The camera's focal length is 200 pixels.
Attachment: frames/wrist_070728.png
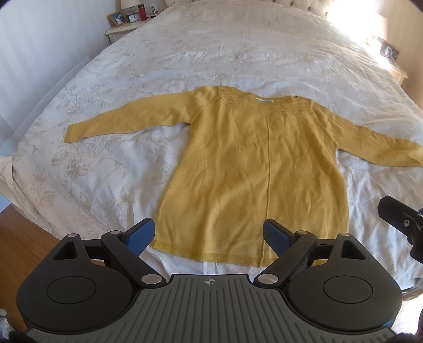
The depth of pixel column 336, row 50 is 77.8 centimeters.
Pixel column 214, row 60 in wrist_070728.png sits 67.1 centimeters from the camera.
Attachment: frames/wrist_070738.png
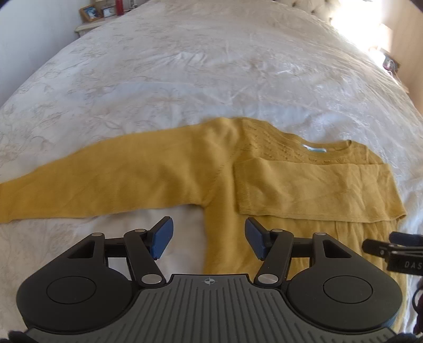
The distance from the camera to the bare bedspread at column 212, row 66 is 44.5 centimeters.
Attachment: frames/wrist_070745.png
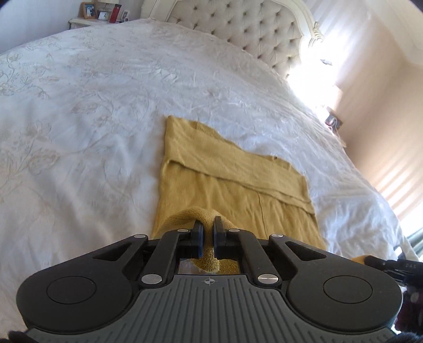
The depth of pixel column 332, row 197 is 55.6 centimeters.
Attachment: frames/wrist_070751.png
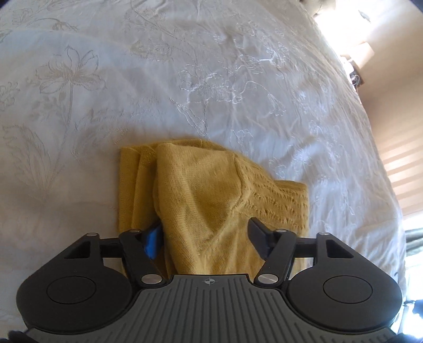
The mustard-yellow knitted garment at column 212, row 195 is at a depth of 15.7 centimeters.
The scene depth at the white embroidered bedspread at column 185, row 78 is 20.1 centimeters.
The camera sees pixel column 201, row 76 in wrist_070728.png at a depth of 59.9 centimeters.
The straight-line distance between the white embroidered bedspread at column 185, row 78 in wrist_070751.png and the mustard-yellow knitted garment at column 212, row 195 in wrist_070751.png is 13.5 centimeters.
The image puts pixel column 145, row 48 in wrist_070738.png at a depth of 49.0 centimeters.
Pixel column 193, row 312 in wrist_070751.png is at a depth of 4.5 centimeters.
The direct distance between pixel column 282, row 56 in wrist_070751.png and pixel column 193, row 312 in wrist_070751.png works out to 53.7 centimeters.
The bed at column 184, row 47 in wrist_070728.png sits 74.5 centimeters from the camera.
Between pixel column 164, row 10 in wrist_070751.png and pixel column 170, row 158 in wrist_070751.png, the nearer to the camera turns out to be pixel column 170, row 158 in wrist_070751.png.
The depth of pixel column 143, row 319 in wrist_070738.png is 4.1 centimeters.
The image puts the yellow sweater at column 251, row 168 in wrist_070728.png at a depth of 40.9 centimeters.
